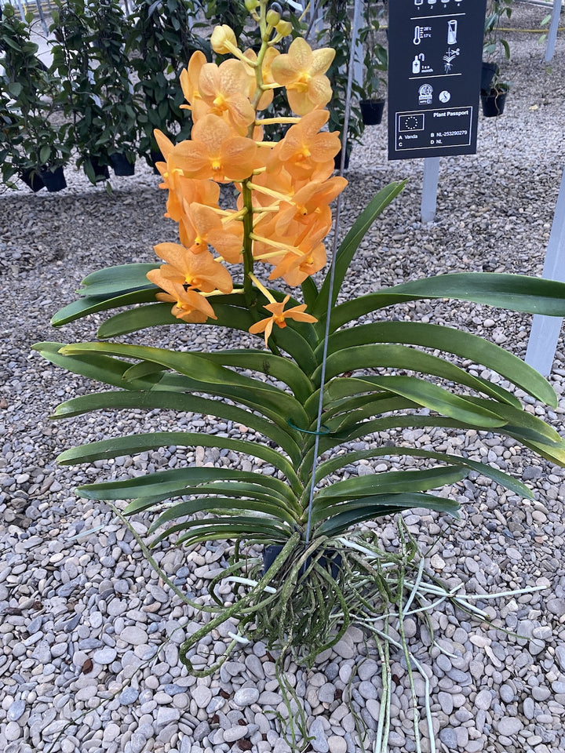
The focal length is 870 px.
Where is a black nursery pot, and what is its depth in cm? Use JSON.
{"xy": [323, 561], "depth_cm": 102.0}
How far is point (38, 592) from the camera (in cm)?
114.4
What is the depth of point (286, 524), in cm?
100.6
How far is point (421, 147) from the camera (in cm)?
159.0
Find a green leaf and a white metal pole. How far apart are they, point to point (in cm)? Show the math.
Green leaf: pixel (180, 406), depth ≈ 86.3 cm
White metal pole: pixel (429, 188), depth ≈ 187.5 cm
Gap across the image ≈ 60.1 cm
Depth gap = 187.5 - 86.3 = 101.2 cm
Distance = √(gap across the image² + depth gap²) = √(60.1² + 101.2²) = 117.7 cm
